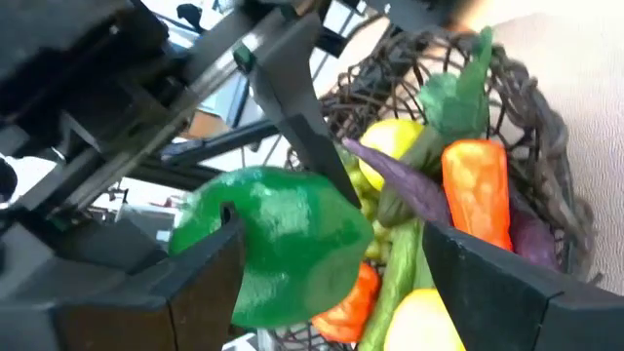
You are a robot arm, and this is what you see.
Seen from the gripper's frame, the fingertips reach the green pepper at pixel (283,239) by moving 1.9 centimeters to the left, 0.3 centimeters down and 0.0 centimeters back.
